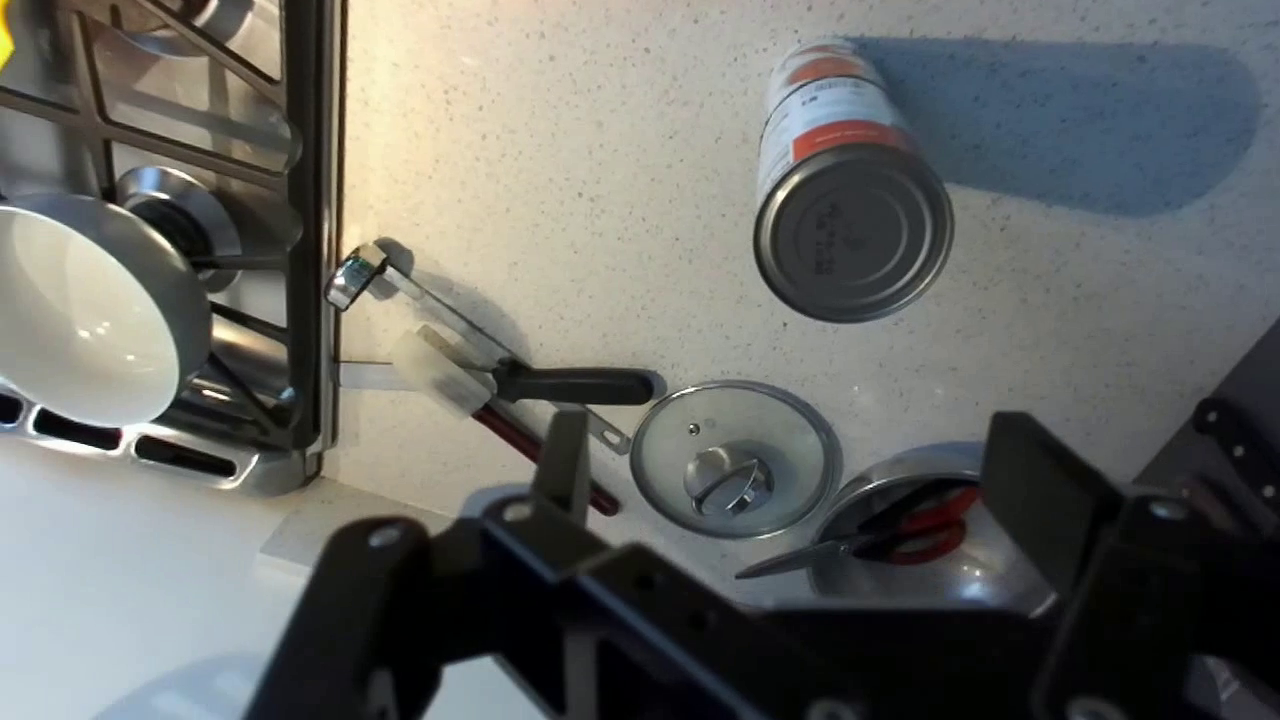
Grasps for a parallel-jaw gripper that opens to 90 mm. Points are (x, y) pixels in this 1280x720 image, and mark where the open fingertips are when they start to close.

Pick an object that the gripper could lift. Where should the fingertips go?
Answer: [[337, 250], [387, 285]]

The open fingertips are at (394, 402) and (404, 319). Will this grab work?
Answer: No

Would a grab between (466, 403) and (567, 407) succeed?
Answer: No

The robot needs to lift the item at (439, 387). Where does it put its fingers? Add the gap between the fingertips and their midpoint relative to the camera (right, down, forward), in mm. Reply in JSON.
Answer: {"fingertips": [[498, 349], [518, 404]], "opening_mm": 56, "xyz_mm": [-113, 12, 611]}

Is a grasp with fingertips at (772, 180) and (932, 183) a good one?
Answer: No

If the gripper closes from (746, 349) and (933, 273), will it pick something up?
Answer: No

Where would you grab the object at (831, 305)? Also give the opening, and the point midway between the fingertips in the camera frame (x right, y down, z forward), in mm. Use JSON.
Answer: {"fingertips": [[739, 240], [962, 181]], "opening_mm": 90, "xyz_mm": [83, -62, 301]}

